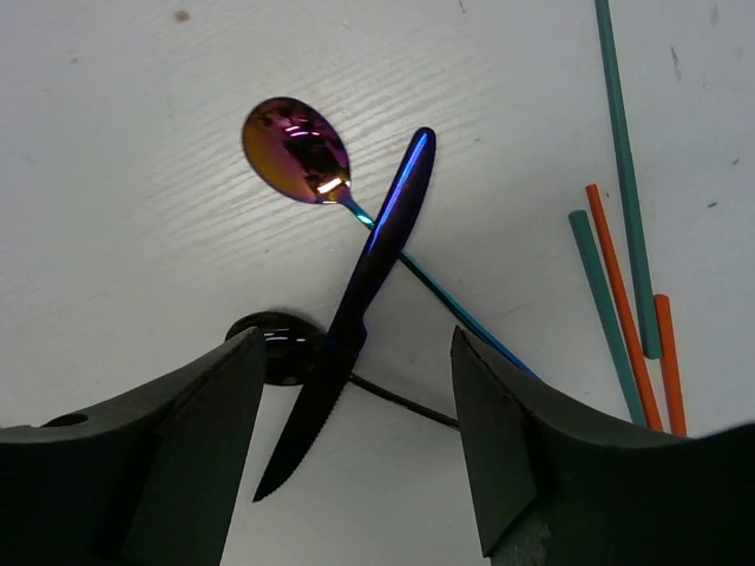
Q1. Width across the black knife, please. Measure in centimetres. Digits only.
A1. 1.5

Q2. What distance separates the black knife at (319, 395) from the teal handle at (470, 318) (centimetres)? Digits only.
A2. 8.8

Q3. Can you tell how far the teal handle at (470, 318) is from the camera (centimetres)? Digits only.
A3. 23.6

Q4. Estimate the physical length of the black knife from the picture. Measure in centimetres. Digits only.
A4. 20.2

